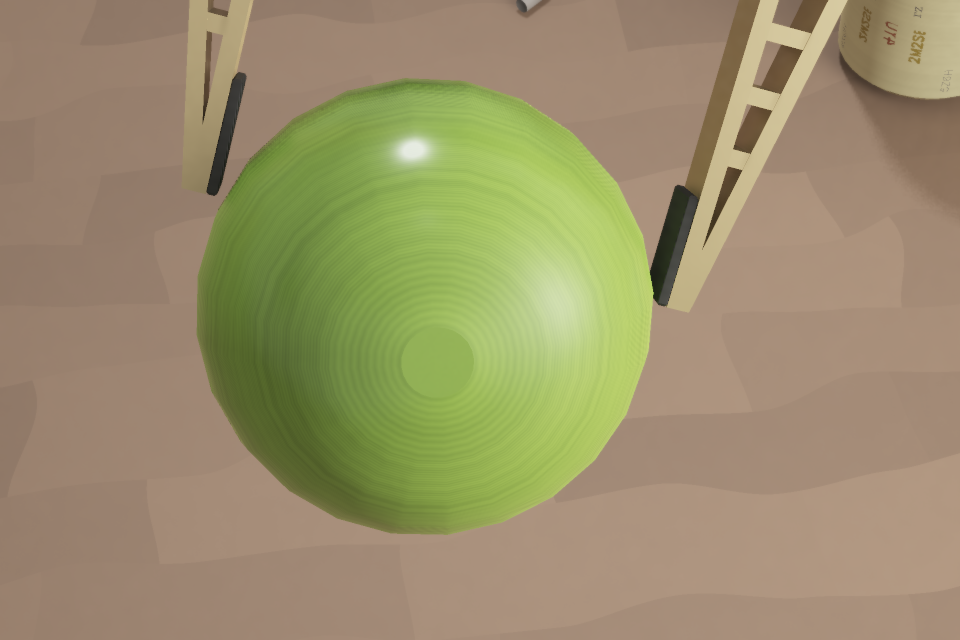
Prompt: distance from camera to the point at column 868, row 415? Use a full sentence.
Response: The z-distance from the camera to the point at column 868, row 415 is 56.0 cm.

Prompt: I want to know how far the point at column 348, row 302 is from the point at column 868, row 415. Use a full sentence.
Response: The point at column 348, row 302 and the point at column 868, row 415 are 33.8 cm apart.

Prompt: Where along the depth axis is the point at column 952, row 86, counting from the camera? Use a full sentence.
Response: Looking through the camera, the point at column 952, row 86 is about 64.9 cm away.

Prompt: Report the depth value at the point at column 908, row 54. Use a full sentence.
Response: The z-distance from the camera to the point at column 908, row 54 is 64.0 cm.

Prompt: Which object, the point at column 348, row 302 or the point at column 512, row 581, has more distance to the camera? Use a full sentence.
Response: Seen from the camera, of the point at column 348, row 302 and the point at column 512, row 581 the further one is the point at column 512, row 581.

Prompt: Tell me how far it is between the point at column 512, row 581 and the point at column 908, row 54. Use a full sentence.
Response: The Euclidean distance from the point at column 512, row 581 to the point at column 908, row 54 measures 27.0 cm.

